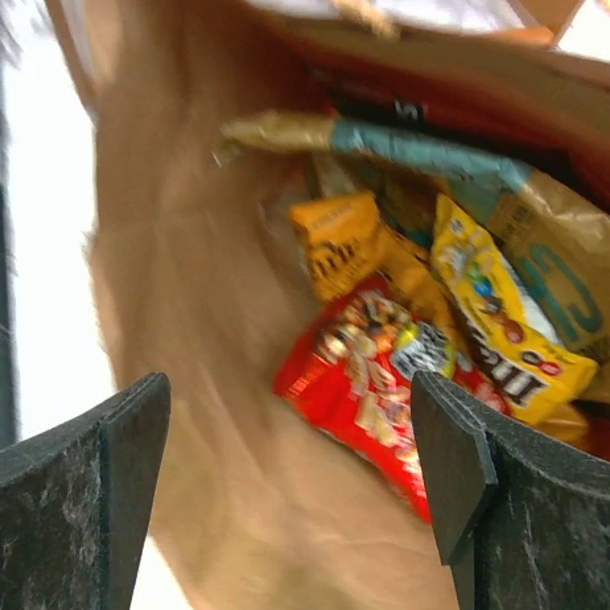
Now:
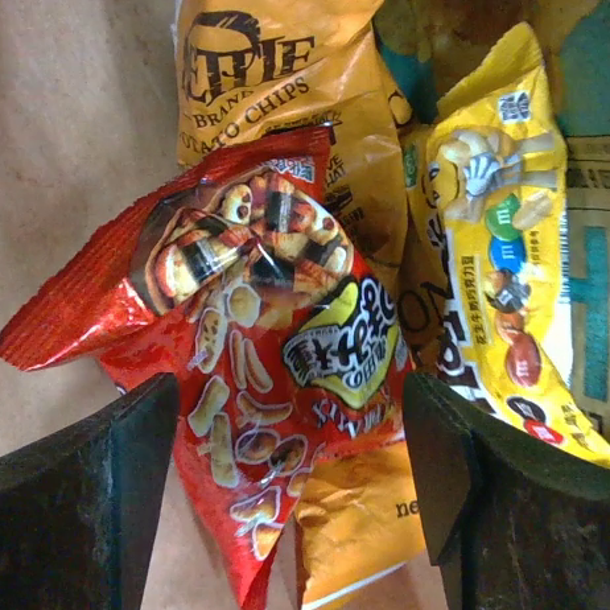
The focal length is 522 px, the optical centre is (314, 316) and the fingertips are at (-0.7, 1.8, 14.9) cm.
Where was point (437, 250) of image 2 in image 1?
[456, 303]
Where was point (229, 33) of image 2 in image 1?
[322, 250]
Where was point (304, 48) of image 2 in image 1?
[354, 244]
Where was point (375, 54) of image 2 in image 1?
[396, 235]
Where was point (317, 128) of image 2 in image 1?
[377, 275]
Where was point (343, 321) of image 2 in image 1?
[414, 338]
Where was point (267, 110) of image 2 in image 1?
[350, 275]
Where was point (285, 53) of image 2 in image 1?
[348, 250]
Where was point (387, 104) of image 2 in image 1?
[411, 253]
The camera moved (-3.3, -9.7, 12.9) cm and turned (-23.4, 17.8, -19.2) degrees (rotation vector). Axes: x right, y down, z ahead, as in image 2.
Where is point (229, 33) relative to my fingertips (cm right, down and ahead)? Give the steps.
Same point in image 1: (322, 250)
Lens distortion: small
Without the rotation = (322, 250) rotated by (23.4, -17.8, 19.2) degrees = (212, -21)
Disparity in y = -21 − 33 = -54 px
Pixels from centre = -21 − 316 = -337 px
Depth = (focal length × move down − pixels from centre × move ahead) / disparity = (522 × (-9.7) − (-337) × 12.9) / (-54) = (-5063.4 − (-4347.3)) / (-54) = -716.1 / (-54) = 13.3 cm
Right of the camera = (x − centre x) × depth / focal length = (229 − 314) × 13.3 / 522 = -2.2 cm
Down from the camera = (y − centre y) × depth / focal length = (33 − 316) × 13.3 / 522 = -7.2 cm
From the fingertips = (right, down, depth) − fingertips = (-2.2, -7.2, 13.3) − (-0.7, 1.8, 14.9) = (-1.5, -9.0, -1.6) cm
Would the fingertips close on that exact spot? no
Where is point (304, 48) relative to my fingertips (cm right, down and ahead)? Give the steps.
Same point in image 1: (354, 244)
Lens distortion: small
Without the rotation = (354, 244) rotated by (23.4, -17.8, 19.2) degrees = (250, -10)
Disparity in y = -10 − 48 = -58 px
Pixels from centre = -10 − 316 = -326 px
Depth = (focal length × move down − pixels from centre × move ahead) / disparity = (522 × (-9.7) − (-326) × 12.9) / (-58) = (-5063.4 − (-4205.4)) / (-58) = -858 / (-58) = 14.8 cm
Right of the camera = (x − centre x) × depth / focal length = (304 − 314) × 14.8 / 522 = -0.3 cm
Down from the camera = (y − centre y) × depth / focal length = (48 − 316) × 14.8 / 522 = -7.6 cm
From the fingertips = (right, down, depth) − fingertips = (-0.3, -7.6, 14.8) − (-0.7, 1.8, 14.9) = (0.4, -9.4, -0.1) cm
Would the fingertips close on that exact spot? no
